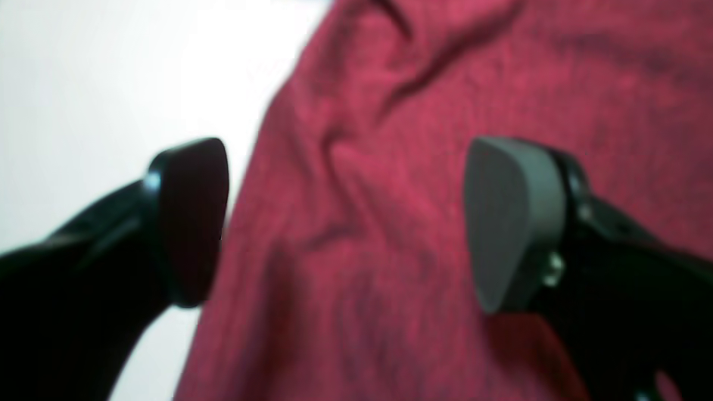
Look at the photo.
**Taking depth into account, what's the distance between the cloth located at (464,26) and the table located at (86,26)?**
9.0 inches

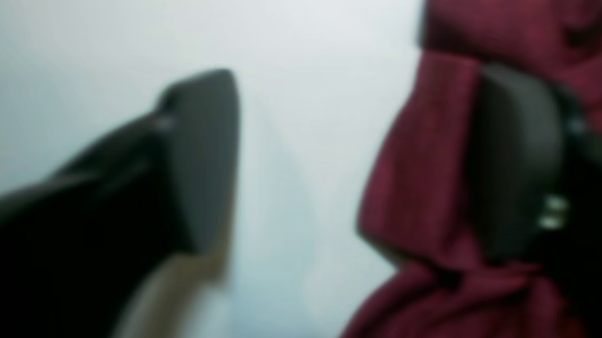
**Taking depth into account, what's the distance between the surface at (568,76) and the surface at (253,221)?**
3.4 inches

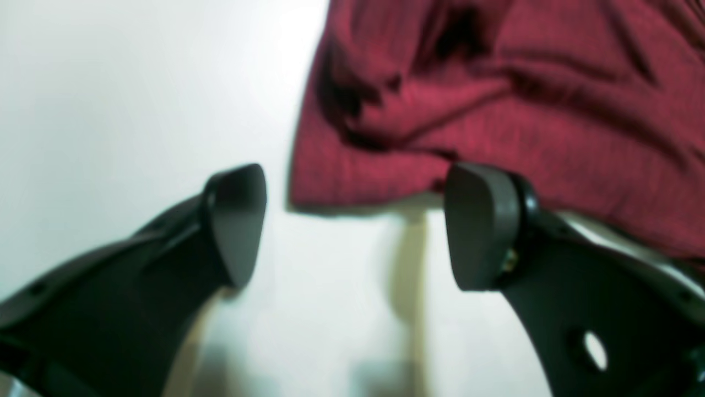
**Taking depth into account, what's the distance between the surface at (250,110) and the bare table located at (138,82)?**
1.6 inches

